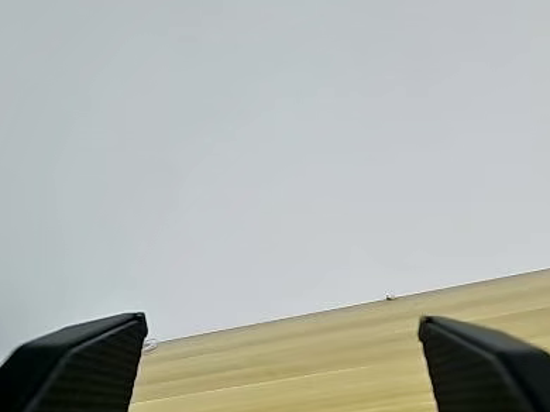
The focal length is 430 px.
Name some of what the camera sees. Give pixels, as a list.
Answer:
- plain white wall [230,85]

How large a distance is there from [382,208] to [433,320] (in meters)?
0.721

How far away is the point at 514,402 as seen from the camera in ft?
0.194

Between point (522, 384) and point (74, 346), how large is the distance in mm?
70

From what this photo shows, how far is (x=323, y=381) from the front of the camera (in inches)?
18.47

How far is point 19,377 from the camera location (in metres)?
0.060

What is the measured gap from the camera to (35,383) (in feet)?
0.192

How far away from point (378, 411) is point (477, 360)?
1.131ft

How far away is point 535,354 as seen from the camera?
0.067m

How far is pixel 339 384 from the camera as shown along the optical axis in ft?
1.475

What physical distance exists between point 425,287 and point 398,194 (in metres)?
0.181

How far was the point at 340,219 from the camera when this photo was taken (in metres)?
0.805

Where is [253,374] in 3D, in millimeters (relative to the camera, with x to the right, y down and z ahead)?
(-29, 223, 536)

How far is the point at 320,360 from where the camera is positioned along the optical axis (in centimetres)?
53.9

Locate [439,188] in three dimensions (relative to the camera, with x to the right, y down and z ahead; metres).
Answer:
(0.291, -0.028, 0.780)
